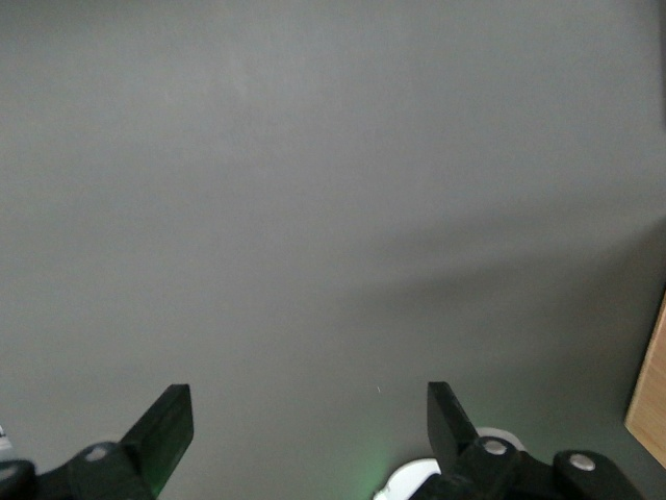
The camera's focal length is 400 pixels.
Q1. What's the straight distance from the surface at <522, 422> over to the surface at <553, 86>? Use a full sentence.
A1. The distance separating the surface at <522, 422> and the surface at <553, 86> is roughly 496 millimetres.

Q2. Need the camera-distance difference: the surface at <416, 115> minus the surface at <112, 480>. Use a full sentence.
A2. With the surface at <112, 480> set to zero depth, the surface at <416, 115> sits at 423 millimetres.

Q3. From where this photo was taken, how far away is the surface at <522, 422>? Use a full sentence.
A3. The distance from the camera to the surface at <522, 422> comes out to 639 millimetres.

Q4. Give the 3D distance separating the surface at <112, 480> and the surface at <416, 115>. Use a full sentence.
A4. The segment joining the surface at <112, 480> and the surface at <416, 115> has a length of 505 millimetres.

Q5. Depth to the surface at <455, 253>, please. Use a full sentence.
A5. Along the camera's viewing axis, the surface at <455, 253> is 565 millimetres out.

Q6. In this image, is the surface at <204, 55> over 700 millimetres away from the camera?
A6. no

